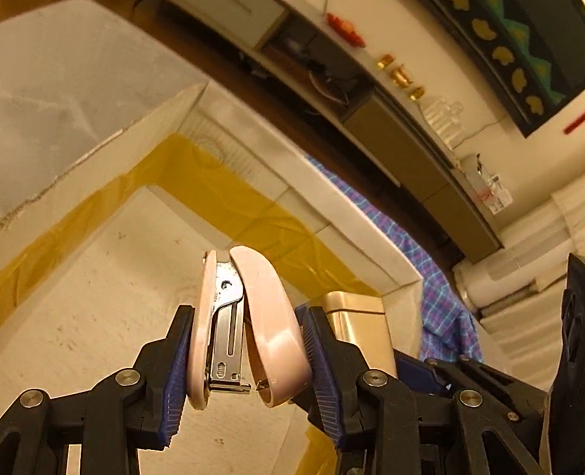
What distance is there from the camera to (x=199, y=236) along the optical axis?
27.9 cm

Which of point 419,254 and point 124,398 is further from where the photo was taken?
point 419,254

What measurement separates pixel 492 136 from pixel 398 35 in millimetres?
784

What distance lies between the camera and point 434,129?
1490 mm

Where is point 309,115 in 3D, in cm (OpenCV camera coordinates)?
(9.5, -59.6, 155.3)

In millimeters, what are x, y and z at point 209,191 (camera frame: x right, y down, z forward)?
(-63, -35, 245)

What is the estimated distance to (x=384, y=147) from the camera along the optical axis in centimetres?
142.6

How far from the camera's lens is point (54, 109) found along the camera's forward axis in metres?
0.232

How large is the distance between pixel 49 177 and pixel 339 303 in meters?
0.232

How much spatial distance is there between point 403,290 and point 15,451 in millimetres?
266

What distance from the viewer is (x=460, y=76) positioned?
141.8 cm

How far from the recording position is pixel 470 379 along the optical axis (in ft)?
0.500

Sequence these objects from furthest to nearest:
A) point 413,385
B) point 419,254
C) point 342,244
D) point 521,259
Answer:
point 521,259, point 419,254, point 342,244, point 413,385

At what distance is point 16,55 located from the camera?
21.9 centimetres

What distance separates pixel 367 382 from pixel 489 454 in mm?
41

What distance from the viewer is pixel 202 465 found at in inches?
7.29

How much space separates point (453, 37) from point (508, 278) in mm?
1363

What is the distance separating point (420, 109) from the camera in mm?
1544

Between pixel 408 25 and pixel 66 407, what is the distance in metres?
1.762

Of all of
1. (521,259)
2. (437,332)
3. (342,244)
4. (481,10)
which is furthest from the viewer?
(521,259)

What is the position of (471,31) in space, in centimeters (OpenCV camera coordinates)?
(87.5, -93.3, 115.7)

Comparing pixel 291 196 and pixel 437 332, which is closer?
pixel 291 196
